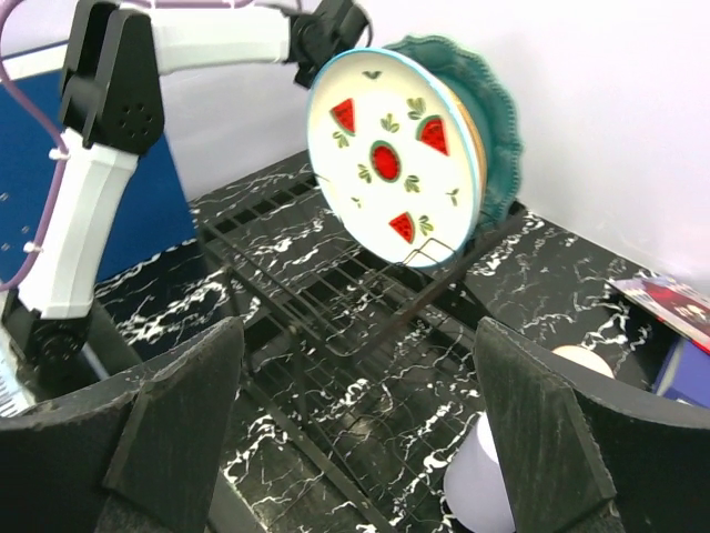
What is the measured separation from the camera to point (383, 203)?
441 millimetres

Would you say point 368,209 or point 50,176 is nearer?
point 368,209

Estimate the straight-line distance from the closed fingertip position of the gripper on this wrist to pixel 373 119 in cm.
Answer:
29.0

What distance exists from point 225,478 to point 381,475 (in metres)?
0.176

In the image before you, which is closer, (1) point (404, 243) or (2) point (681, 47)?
(1) point (404, 243)

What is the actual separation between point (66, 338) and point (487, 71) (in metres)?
0.511

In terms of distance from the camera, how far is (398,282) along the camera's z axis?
2.255ft

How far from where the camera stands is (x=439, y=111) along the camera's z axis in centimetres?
33.6

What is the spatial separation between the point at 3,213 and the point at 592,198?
2.935 ft

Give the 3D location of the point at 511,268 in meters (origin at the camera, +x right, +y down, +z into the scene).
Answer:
(0.260, -0.005, 0.739)

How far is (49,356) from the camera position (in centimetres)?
47.4

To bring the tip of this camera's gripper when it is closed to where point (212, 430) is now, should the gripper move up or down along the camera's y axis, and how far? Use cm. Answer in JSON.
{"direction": "down", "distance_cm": 2.5}

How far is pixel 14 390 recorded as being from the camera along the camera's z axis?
0.561 m

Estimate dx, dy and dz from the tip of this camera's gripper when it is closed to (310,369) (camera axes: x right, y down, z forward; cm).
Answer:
(-6.5, 11.4, 44.2)

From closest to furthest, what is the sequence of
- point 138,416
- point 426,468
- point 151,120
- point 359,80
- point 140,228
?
point 138,416, point 359,80, point 151,120, point 426,468, point 140,228

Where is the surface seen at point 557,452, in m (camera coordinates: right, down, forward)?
(0.039, 0.036, 0.086)

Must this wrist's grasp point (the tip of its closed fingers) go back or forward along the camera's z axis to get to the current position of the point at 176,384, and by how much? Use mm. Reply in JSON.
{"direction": "back", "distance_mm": 52}

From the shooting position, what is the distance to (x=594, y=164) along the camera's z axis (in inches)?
28.47

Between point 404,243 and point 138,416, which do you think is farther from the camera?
point 404,243

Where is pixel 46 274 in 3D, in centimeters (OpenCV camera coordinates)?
(-32.9, 0.4, 45.1)

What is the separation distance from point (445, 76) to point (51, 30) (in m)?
0.566

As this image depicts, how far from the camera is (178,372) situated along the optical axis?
98 millimetres

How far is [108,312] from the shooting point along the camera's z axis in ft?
2.157

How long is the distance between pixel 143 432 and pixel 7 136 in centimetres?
61.3

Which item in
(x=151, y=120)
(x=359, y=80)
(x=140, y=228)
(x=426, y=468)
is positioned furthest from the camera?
(x=140, y=228)

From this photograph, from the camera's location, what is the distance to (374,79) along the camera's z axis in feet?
1.200

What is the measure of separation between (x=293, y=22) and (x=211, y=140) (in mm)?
400
